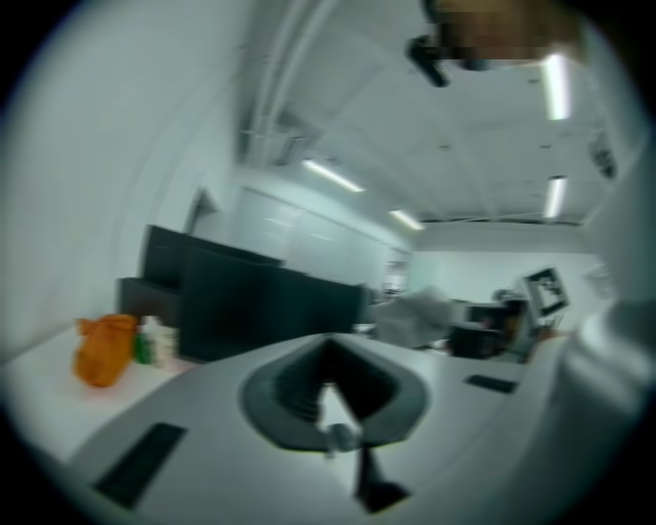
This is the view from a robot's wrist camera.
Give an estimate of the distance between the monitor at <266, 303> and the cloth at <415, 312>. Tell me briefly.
35.7 centimeters or so.
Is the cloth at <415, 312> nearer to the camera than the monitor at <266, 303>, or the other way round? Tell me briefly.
I'd say the cloth.
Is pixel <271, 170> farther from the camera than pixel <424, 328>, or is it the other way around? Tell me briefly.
Farther: pixel <271, 170>
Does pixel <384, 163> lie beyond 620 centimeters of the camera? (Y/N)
N
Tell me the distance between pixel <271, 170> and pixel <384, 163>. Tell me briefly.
Looks like 224.7 centimeters.
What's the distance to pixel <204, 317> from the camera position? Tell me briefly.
Around 33.6 centimeters.
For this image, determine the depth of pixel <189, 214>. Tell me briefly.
It's roughly 121.1 centimeters from the lens.
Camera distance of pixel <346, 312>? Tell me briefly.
Around 49.0 centimeters.
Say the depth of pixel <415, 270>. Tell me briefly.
Approximately 448.3 centimeters.
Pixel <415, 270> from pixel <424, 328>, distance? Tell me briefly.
They're about 506.0 centimeters apart.
